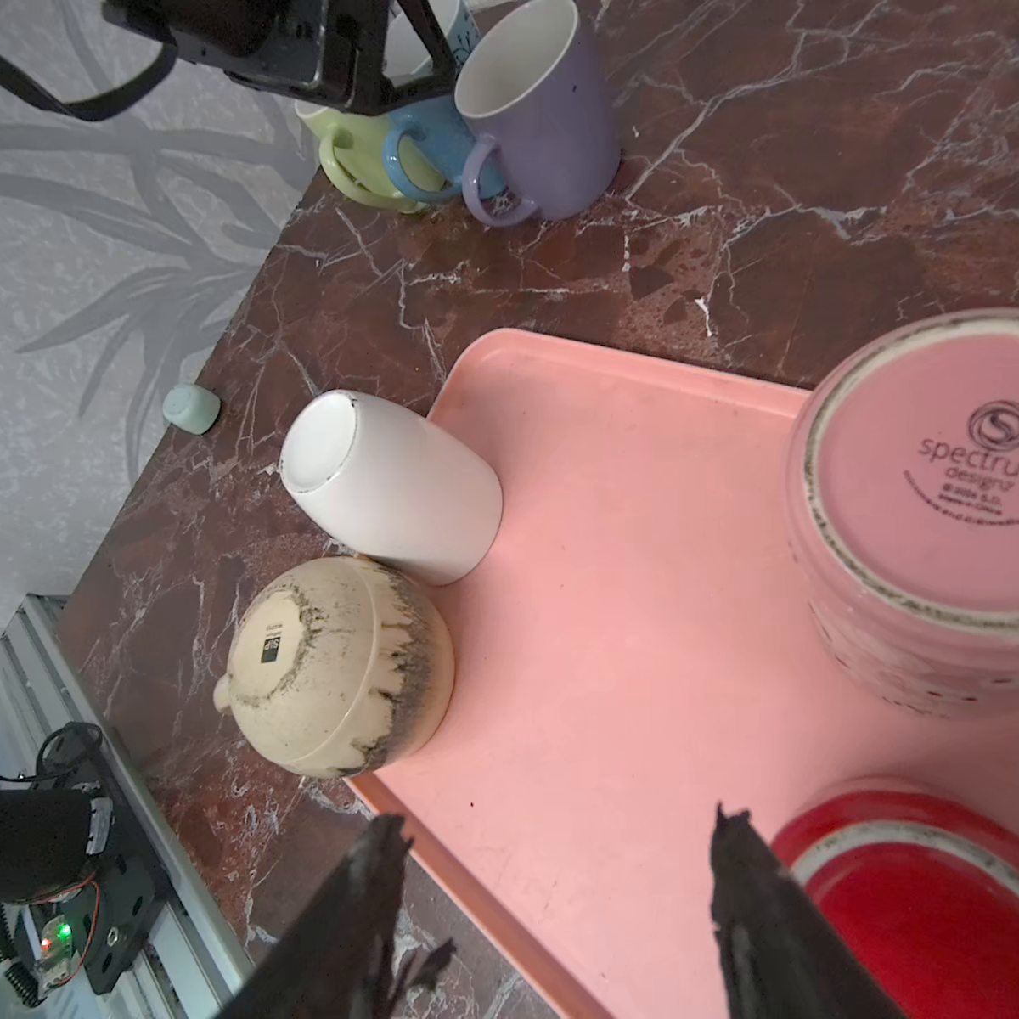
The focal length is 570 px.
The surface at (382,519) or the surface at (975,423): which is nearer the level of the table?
the surface at (382,519)
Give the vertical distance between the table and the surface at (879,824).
approx. 88 mm
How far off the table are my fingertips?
approx. 172 mm
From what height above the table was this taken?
approx. 268 mm
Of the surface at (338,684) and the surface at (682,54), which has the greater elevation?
the surface at (338,684)
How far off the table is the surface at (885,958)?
approx. 87 mm
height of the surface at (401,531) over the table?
approx. 62 mm
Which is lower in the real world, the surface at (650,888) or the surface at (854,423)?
the surface at (650,888)
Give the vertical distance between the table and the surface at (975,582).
approx. 119 mm
